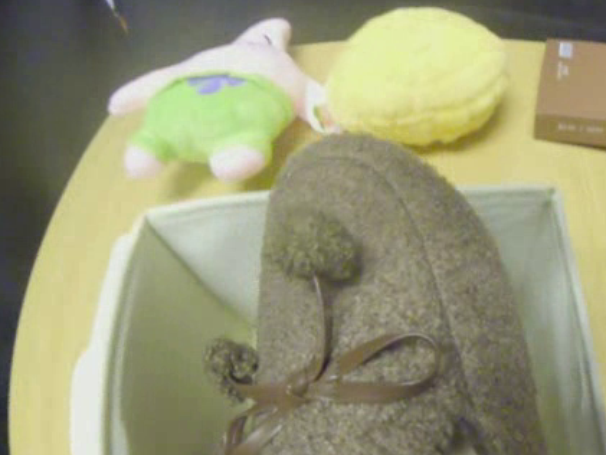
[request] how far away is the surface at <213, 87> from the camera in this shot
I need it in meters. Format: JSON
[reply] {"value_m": 0.406}
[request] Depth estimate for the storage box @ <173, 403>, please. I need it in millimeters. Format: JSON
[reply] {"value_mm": 239}
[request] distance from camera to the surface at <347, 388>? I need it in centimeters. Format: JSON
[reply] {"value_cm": 10.2}
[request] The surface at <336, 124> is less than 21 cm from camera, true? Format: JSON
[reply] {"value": false}
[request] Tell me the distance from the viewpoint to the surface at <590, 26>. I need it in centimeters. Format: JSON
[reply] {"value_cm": 62.5}
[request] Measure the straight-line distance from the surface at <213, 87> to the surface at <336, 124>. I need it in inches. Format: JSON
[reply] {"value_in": 5.0}
